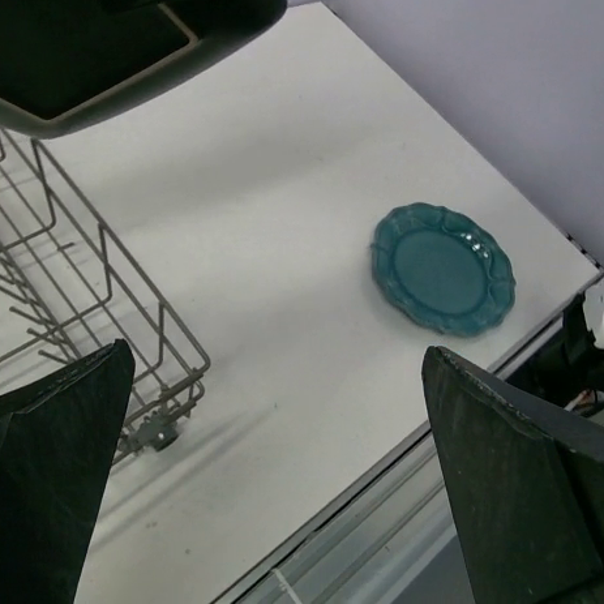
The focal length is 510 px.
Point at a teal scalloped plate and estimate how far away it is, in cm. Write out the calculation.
Location: (442, 270)
Endpoints: (382, 221), (503, 319)
Apparent size = sqrt((503 - 382)^2 + (319 - 221)^2) = 156 px
Real size: about 20.0 cm
Depth = focal length * real size / apparent size = 510 * 20.0 / 156 = 65.4 cm
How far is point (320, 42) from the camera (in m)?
0.896
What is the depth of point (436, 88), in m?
0.906
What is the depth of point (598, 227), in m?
0.797
